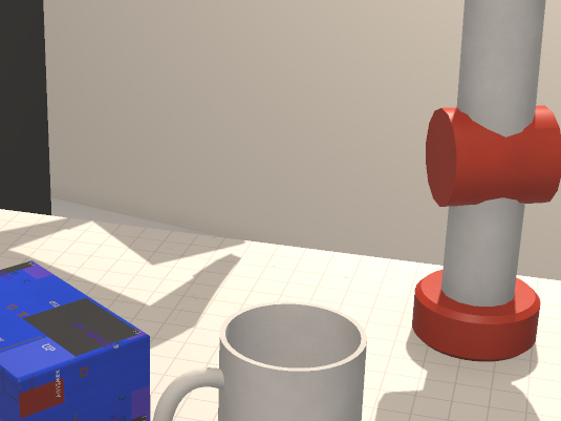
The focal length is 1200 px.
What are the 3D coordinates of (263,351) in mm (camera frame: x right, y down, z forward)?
(-9, 77, 659)

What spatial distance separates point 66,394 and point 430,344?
0.41m

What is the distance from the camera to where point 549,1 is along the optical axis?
2593 mm

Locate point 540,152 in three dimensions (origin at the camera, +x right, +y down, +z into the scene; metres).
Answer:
(0.169, -0.038, 0.788)

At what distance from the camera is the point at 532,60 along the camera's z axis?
777 millimetres

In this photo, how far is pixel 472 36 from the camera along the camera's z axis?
0.78 meters

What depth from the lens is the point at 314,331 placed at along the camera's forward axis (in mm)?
656

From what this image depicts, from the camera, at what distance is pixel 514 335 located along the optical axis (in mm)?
825

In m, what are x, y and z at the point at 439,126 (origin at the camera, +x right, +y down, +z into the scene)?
(0.107, -0.056, 0.810)

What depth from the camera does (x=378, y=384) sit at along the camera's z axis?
2.613 ft

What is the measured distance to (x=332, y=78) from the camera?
2.88 m

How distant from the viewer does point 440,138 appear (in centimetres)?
80.8

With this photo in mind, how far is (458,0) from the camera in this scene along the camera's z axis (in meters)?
2.68
